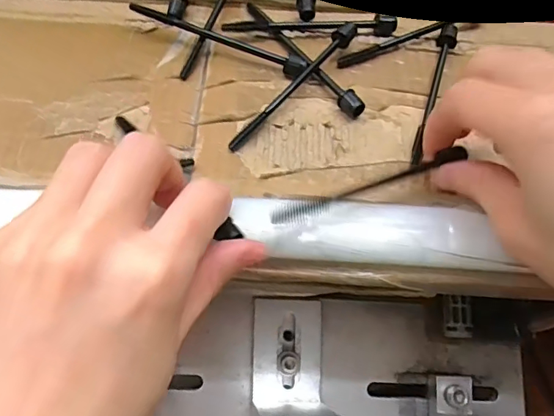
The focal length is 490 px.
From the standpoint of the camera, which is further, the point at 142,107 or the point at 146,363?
the point at 142,107

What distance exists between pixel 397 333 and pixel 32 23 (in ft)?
0.890

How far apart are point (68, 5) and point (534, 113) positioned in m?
0.255

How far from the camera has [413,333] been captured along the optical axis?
283mm

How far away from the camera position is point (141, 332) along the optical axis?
0.420 ft

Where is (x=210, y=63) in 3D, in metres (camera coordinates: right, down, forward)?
(-0.036, -0.079, 0.266)

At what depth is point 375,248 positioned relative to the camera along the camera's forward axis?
203 mm

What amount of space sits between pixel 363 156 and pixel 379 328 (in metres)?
0.106

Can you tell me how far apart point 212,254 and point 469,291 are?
0.392 feet

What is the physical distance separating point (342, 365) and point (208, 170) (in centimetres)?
13.6

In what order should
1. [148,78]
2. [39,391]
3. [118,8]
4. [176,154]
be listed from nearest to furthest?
1. [39,391]
2. [176,154]
3. [148,78]
4. [118,8]

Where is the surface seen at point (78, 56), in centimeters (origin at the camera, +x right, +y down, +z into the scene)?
(-10.6, -8.0, 26.0)

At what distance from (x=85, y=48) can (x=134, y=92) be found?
0.041m

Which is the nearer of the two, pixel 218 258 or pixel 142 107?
pixel 218 258

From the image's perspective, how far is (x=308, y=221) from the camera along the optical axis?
0.202 m

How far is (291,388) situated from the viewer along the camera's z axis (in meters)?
0.265

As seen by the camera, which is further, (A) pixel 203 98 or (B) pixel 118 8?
(B) pixel 118 8

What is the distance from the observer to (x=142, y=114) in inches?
9.57

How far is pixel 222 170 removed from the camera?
0.748 ft

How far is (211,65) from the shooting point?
0.266m

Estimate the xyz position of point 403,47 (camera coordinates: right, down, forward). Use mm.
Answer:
(72, -91, 279)

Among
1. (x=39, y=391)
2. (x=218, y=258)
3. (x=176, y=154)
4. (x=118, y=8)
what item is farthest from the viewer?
(x=118, y=8)

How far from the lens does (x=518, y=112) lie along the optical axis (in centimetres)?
15.9
